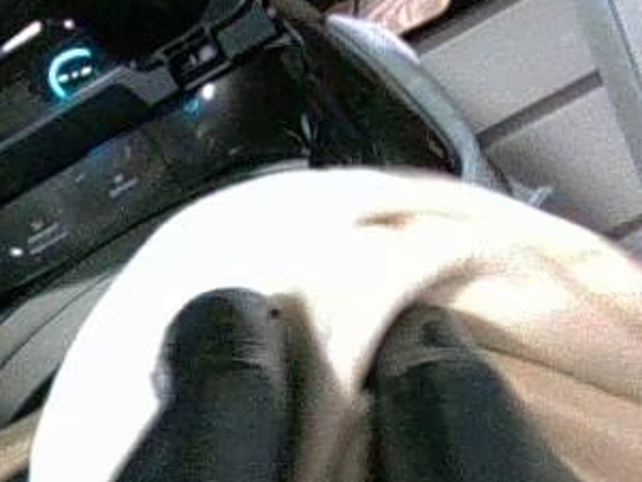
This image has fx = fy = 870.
Query: Which is farther out, pixel (372, 310) or pixel (387, 154)? Reply in plain English.
Result: Pixel (387, 154) is the more distant one.
Query: am i right that pixel (361, 212) is further from camera than pixel (395, 137)
Result: Nope.
Query: Out of pixel (116, 408) and pixel (212, 327), which is closer in? Reply in plain English.
Result: That's pixel (212, 327).
Query: Camera distance of pixel (598, 387)? Answer in cm. Reply in plain English.
Result: Approximately 11.0 centimetres.
Query: how far away is pixel (372, 310) from pixel (598, 387)
Answer in cm. Reply in plain English.
Result: Around 3.4 centimetres.
Query: In the actual world, pixel (387, 154) is how far from pixel (395, 137)? Answer in cm. Reply in plain English.
Result: My estimate is 1.2 centimetres.
